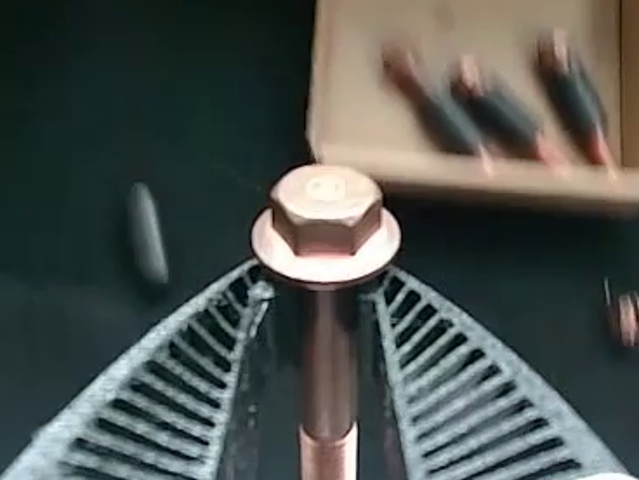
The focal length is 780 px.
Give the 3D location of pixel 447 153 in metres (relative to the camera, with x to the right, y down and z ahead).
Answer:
(0.059, -0.040, 0.361)

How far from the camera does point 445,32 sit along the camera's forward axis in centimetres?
37.3

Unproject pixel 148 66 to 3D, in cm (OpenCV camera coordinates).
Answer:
(-7.7, -7.8, 36.1)

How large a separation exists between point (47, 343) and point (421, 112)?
18.8 cm

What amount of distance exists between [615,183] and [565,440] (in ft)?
0.90

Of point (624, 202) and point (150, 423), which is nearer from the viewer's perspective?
point (150, 423)

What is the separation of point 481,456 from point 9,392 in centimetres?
28.4

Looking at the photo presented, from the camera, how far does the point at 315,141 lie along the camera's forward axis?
32.9 centimetres

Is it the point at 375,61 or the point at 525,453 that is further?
the point at 375,61

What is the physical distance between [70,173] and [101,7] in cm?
7.9

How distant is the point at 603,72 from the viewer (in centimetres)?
37.5

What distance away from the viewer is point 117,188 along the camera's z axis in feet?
1.15

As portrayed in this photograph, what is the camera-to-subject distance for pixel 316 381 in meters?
0.13

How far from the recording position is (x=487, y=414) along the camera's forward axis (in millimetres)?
93

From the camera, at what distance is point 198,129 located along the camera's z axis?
35.6 cm

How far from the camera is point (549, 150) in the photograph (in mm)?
361
